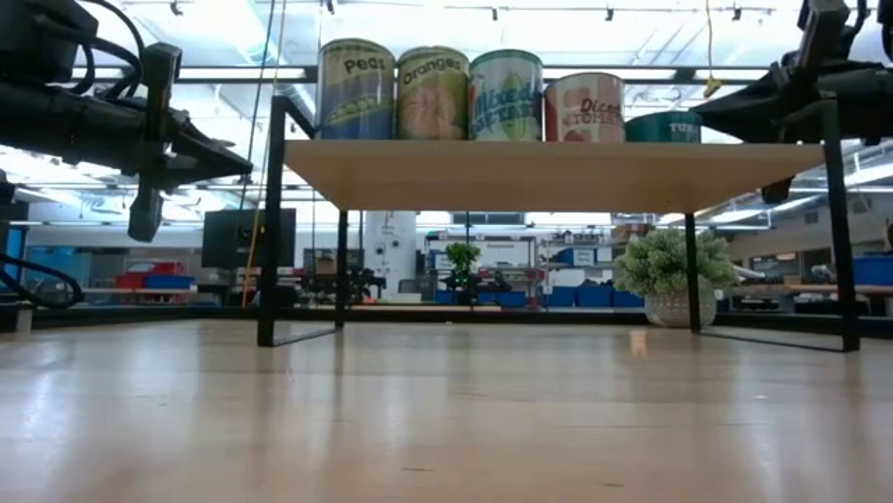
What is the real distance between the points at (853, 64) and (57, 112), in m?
0.673
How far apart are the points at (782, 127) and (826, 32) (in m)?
0.095
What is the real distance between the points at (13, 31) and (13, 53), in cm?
1.7
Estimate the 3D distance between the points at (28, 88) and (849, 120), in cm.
67.6
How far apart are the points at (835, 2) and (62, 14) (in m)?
0.616
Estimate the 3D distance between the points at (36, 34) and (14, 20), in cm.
1.6
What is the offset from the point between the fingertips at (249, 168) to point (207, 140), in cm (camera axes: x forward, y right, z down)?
-1.9, -3.3, -2.4
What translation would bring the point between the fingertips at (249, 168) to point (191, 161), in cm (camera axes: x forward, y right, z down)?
-2.0, -4.8, -0.3
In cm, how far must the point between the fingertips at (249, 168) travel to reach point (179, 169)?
6.4
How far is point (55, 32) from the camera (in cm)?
38.1
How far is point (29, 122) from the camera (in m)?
0.369
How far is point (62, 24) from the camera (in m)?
0.385
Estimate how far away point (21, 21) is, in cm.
36.7
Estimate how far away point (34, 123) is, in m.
0.370
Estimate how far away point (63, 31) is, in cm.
38.7
